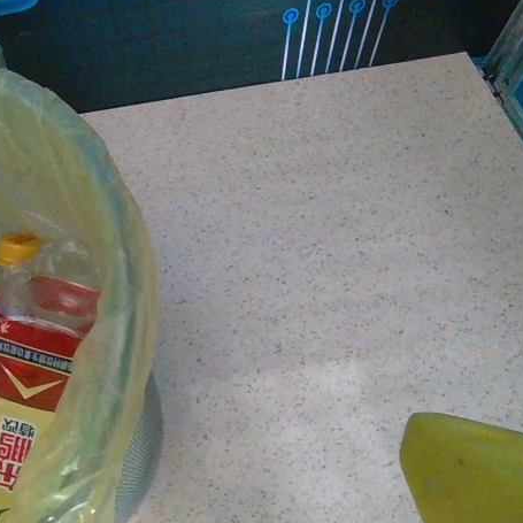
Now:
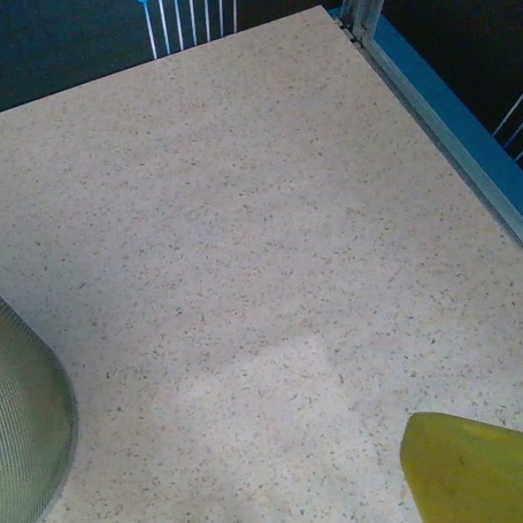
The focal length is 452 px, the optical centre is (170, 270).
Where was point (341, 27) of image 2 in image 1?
[484, 78]
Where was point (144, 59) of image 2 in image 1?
[270, 78]
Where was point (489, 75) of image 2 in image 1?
out of view
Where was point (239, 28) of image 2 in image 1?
[375, 62]
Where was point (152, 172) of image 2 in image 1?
[266, 198]
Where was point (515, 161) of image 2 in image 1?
out of view
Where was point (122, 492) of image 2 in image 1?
out of view
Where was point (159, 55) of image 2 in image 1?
[286, 77]
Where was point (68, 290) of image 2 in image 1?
[167, 303]
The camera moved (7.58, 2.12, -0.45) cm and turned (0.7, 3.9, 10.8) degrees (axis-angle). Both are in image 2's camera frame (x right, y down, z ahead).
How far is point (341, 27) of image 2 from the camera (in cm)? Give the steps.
Match in image 1: (484, 78)
Lens distortion: small
Without the rotation = (484, 78) rotated by (-0.7, -3.9, -10.8) degrees = (401, 42)
Parallax in x = 401 − 341 = 60 px
Pixels from centre = 401 − 170 = 231 px
Depth = (focal length × move right − pixels from centre × move ahead) / parallax = (452 × 7.58 − 231 × (-0.45)) / 60 = (3426.16 − (-103.95)) / 60 = 3530.11 / 60 = 58.8 cm
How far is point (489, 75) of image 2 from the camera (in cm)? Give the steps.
Match in image 1: out of view, so can't triangulate
Depth ≈ 45.5 cm
